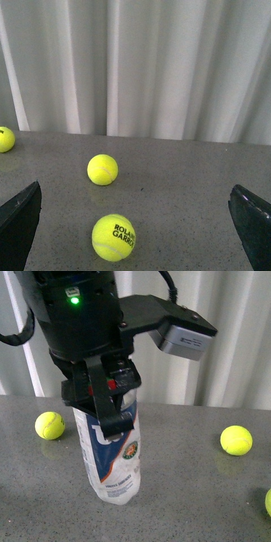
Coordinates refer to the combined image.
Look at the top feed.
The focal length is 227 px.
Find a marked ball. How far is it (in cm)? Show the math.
Position in the image: (113, 237)
Opposite edges: (92, 237), (135, 237)
Span in pixels = 135 − 92 = 43 px
Real span ≈ 6.7 cm
Distance from the camera = focal length × real span / span in pixels = 227 × 6.7 / 43 = 35.4 cm
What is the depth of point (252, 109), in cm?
67.3
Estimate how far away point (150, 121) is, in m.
0.706
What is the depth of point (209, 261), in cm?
35.8
